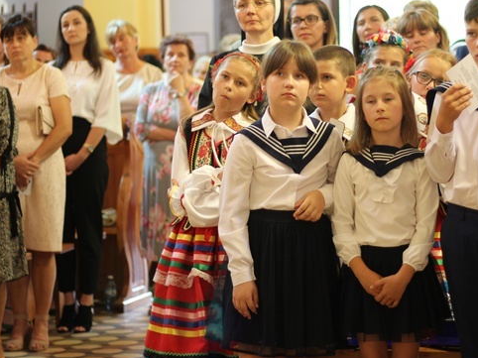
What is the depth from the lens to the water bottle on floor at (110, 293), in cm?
576.2
